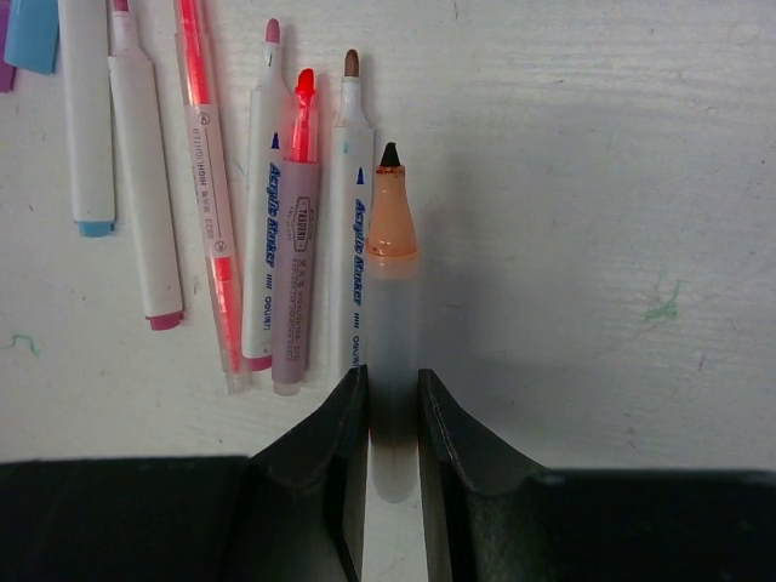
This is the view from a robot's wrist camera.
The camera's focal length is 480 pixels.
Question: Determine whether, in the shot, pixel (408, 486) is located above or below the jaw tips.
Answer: Pixel (408, 486) appears below the jaw tips in the shot.

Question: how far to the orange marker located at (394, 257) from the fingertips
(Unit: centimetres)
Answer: Close to 4.3 centimetres.

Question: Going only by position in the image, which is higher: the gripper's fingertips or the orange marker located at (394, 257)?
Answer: In the image, the orange marker located at (394, 257) appears higher than the gripper's fingertips.

